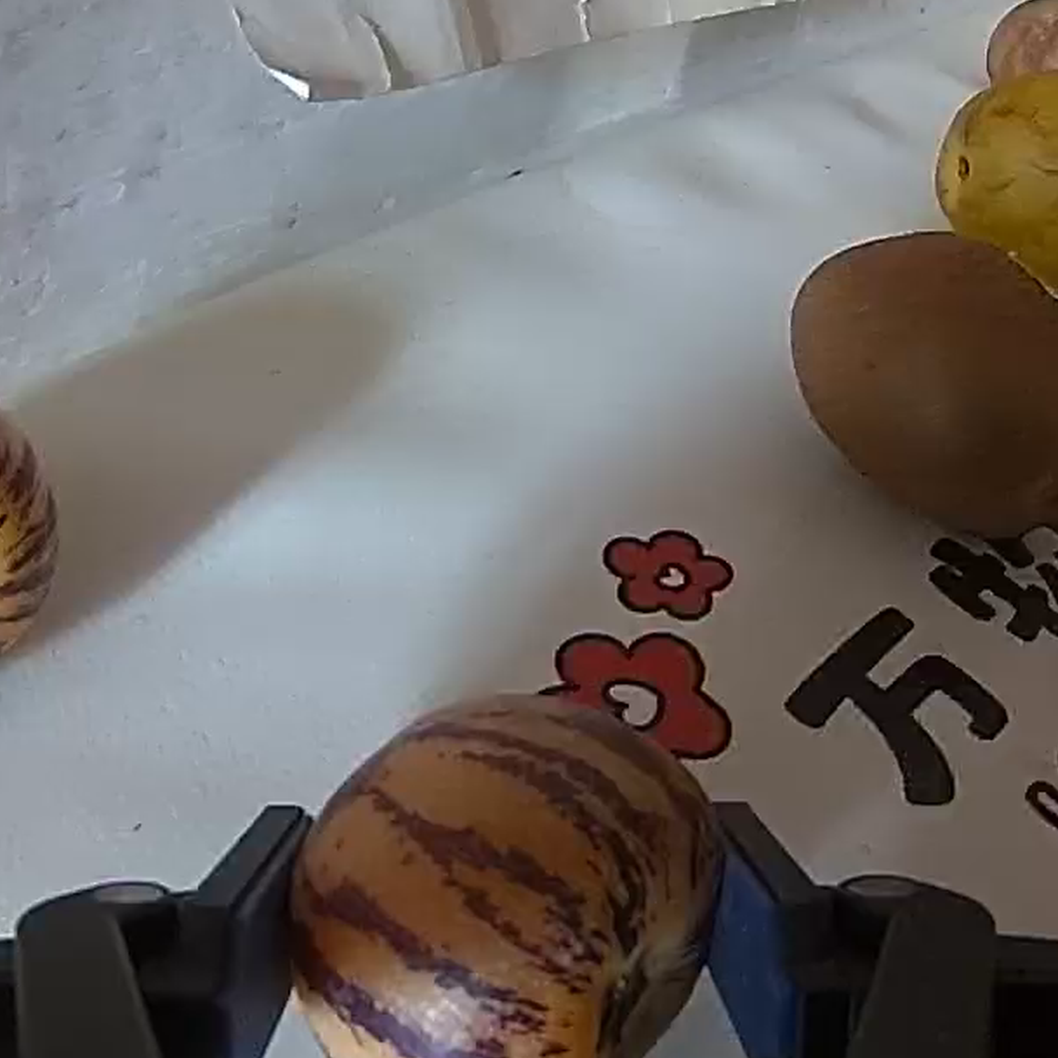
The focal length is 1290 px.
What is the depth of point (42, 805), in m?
0.177
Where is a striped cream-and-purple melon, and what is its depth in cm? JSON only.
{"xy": [504, 892], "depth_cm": 11.6}
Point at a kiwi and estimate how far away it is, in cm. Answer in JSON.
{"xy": [938, 365], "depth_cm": 21.1}
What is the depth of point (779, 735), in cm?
20.0
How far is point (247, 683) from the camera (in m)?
0.197
